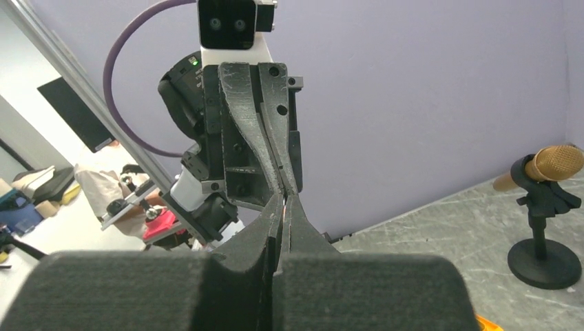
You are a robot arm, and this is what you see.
1. camera to the spot at pixel (366,238) distance pls
33.3 in
2. camera to the spot at pixel (538,81) longer than camera to the spot at pixel (569,169)? True or false?
true
3. I want to know how far the spot at pixel (538,81) is from the spot at pixel (485,83).
5.2 in
4. What's the distance to the spot at pixel (504,170) from the camera position?
33.0 in
5. Which sits further from the lens, the spot at pixel (290,96) or the spot at pixel (485,83)?
the spot at pixel (485,83)
